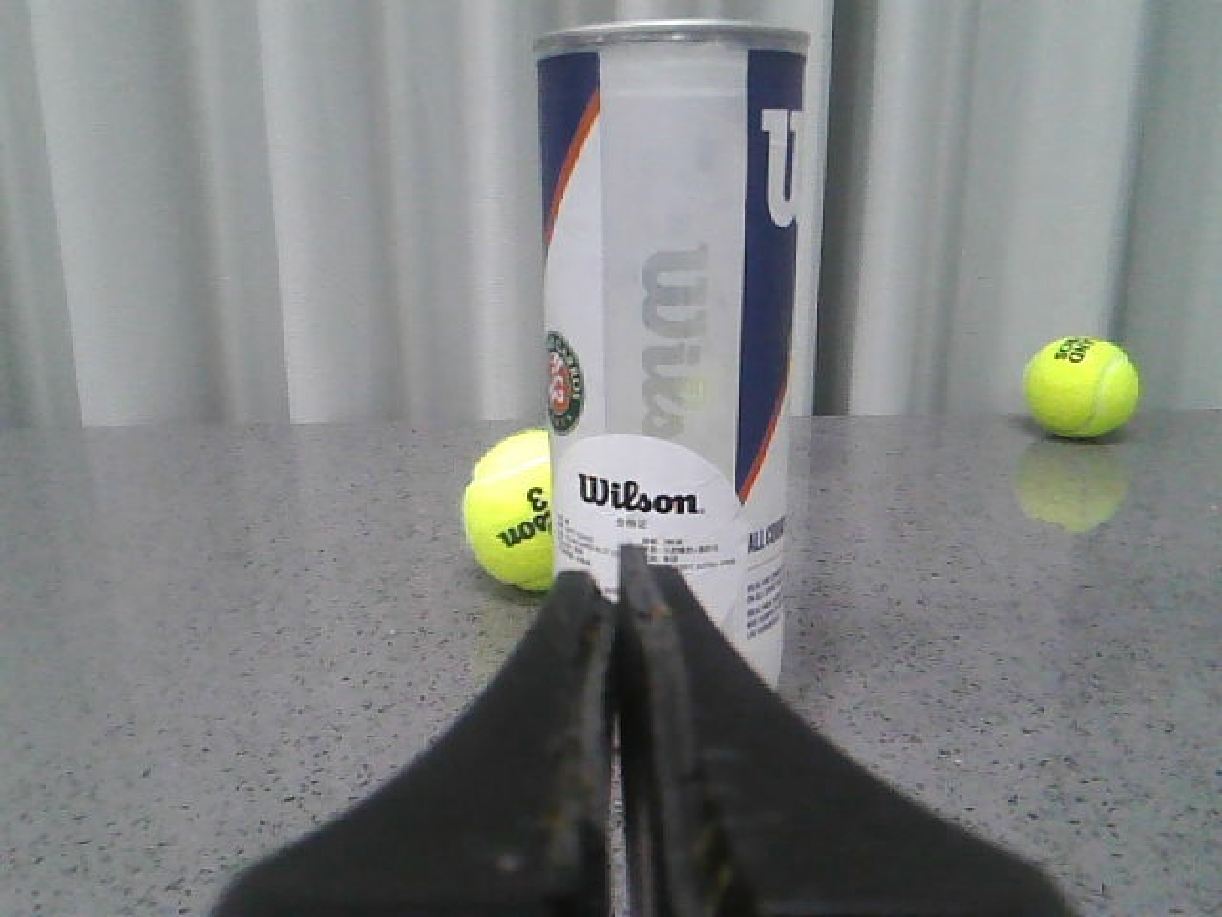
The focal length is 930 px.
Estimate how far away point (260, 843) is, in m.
0.254
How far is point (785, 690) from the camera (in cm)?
32.4
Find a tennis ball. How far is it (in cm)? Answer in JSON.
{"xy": [1083, 390], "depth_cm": 58.5}
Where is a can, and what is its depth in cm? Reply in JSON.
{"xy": [669, 119], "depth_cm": 23.4}
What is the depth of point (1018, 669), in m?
0.337
